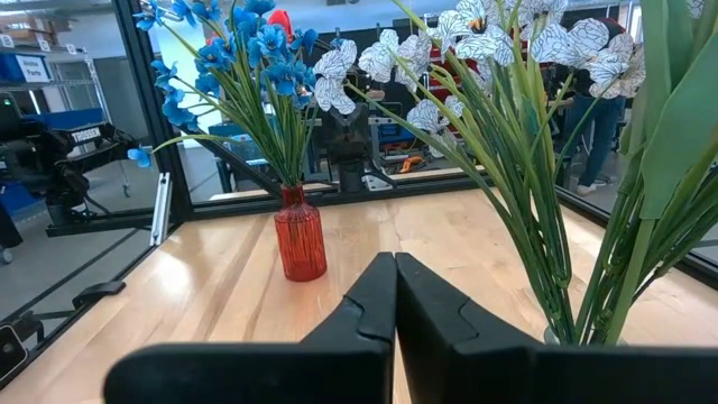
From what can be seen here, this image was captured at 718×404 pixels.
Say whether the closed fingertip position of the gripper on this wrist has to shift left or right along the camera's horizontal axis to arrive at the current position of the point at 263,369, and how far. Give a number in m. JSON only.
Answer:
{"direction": "left", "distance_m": 0.020}

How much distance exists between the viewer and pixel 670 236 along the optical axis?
0.16 m

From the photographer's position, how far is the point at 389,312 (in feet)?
0.23

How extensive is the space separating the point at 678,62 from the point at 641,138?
1.19 inches

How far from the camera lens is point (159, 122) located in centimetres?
68.9

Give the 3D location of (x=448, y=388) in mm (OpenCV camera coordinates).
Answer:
(15, 31, 61)

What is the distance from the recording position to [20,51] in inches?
132.03

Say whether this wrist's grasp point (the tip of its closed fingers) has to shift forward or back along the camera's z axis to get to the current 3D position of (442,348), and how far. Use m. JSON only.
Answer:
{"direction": "back", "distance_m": 0.047}

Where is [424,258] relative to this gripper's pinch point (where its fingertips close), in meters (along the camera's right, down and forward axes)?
(0.079, 0.059, 0.402)

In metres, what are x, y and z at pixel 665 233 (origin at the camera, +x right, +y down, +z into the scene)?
(0.135, 0.014, 0.160)

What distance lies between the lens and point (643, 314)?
1.173 feet

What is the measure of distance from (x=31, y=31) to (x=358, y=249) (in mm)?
4570

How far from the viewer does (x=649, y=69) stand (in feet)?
0.47

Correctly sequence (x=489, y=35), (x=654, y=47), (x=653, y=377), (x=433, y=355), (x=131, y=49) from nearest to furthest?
(x=653, y=377) → (x=433, y=355) → (x=654, y=47) → (x=489, y=35) → (x=131, y=49)

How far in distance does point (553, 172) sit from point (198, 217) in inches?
28.82

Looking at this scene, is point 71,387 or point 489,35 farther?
point 71,387

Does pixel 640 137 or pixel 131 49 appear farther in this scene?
pixel 131 49

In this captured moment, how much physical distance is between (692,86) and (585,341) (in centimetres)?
12.9

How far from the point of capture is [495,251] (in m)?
0.51

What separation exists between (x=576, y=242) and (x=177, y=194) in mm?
722

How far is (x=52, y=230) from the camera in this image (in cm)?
74.3

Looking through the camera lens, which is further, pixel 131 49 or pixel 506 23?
pixel 131 49

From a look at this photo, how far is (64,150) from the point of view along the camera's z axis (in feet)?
2.42

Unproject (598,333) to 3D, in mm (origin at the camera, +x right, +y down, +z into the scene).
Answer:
(124, 68, 187)

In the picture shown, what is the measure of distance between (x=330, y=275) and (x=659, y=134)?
40.4 centimetres

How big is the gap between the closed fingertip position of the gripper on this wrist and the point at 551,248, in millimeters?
109

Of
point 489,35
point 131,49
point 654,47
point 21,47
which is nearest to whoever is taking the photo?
point 654,47
